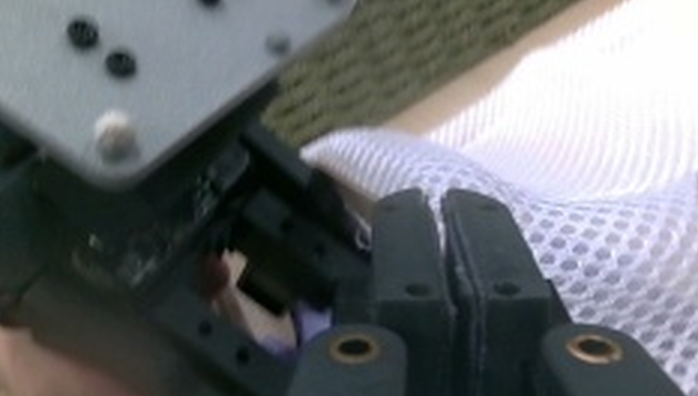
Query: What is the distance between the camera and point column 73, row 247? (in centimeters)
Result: 14.3 cm.
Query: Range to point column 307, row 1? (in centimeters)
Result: 13.1 cm.
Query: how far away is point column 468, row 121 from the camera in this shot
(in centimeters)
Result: 31.0 cm.
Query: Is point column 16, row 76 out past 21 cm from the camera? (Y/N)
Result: N.
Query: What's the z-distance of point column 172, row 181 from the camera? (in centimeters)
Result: 14.7 cm.
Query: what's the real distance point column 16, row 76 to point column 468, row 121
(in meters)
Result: 0.232 m.
